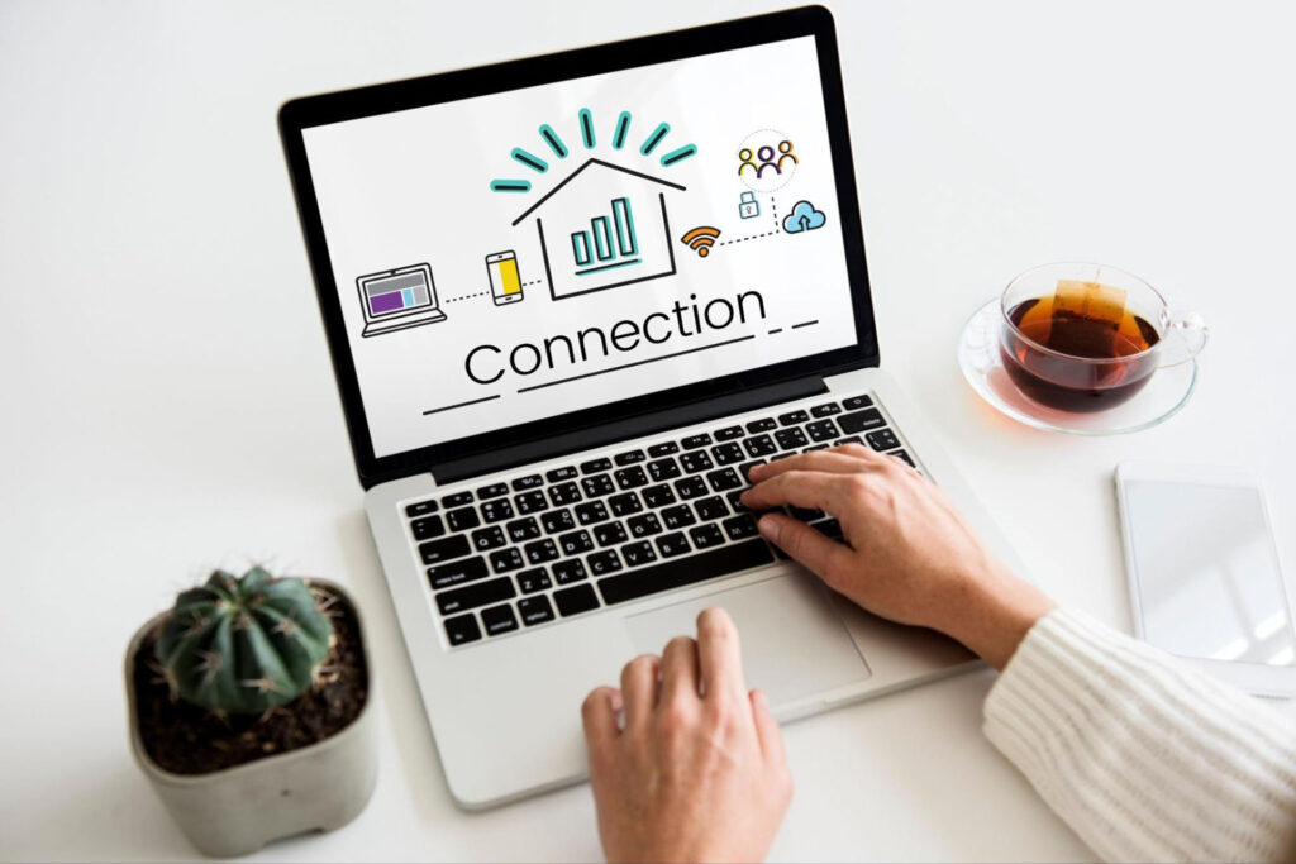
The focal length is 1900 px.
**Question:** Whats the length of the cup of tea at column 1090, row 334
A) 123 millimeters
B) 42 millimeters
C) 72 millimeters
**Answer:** A

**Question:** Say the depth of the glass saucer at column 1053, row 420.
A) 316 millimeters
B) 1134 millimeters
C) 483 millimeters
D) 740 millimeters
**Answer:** B

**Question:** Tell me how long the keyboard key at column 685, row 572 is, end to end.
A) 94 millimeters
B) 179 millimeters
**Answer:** A

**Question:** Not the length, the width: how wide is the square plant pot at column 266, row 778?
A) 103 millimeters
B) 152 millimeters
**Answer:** A

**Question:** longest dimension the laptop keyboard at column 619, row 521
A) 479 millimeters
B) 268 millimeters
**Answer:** B

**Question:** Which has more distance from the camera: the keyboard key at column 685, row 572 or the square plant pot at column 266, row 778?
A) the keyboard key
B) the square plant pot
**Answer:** A

